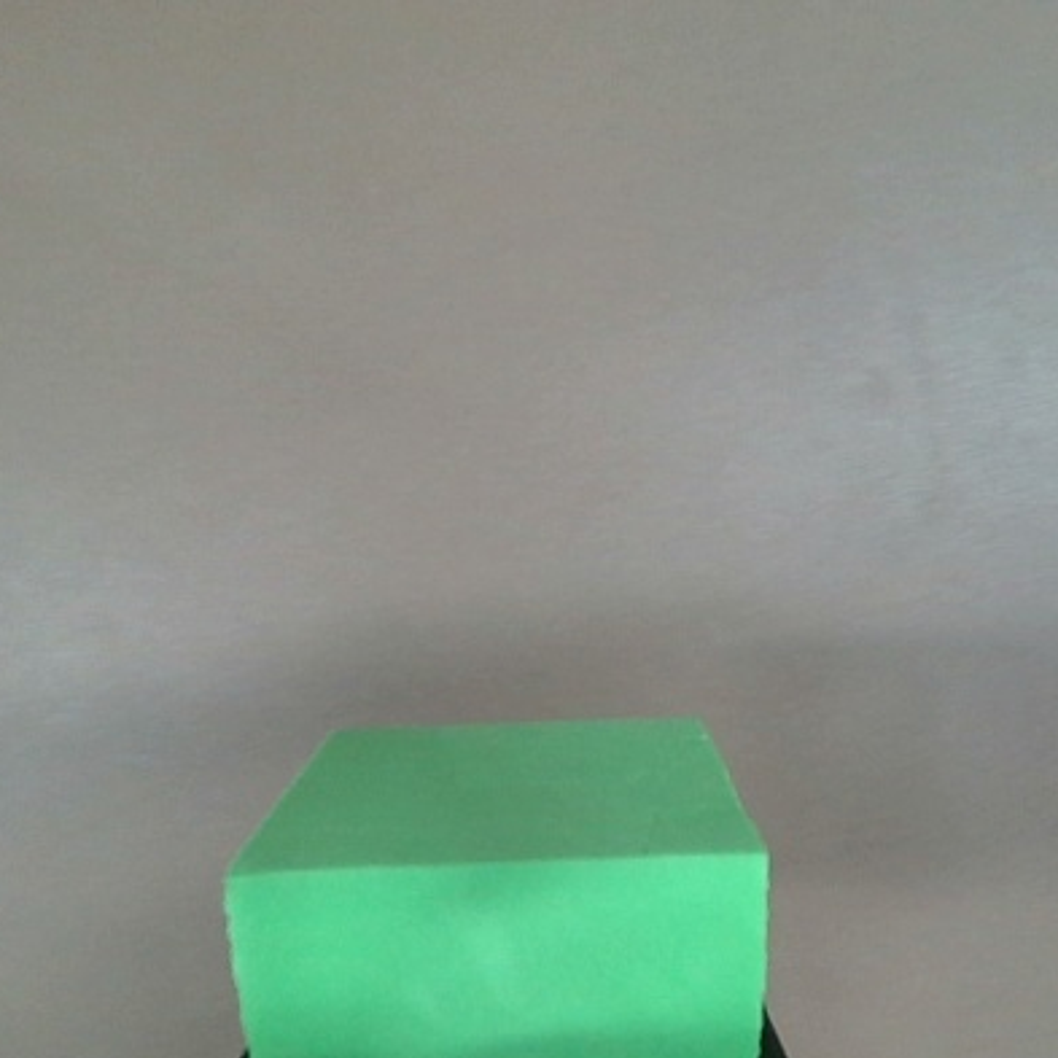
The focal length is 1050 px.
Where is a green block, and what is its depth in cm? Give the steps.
Pixel: (496, 927)
Edge pixels: (240, 1005), (760, 1005)
Apparent span = 760 - 240 = 520 px
Actual span: about 5.9 cm
Distance from the camera = focal length * actual span / apparent span = 1050 * 5.9 / 520 = 11.9 cm
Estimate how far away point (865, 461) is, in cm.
25.5
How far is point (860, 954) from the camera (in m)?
0.268
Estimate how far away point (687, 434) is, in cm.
25.9
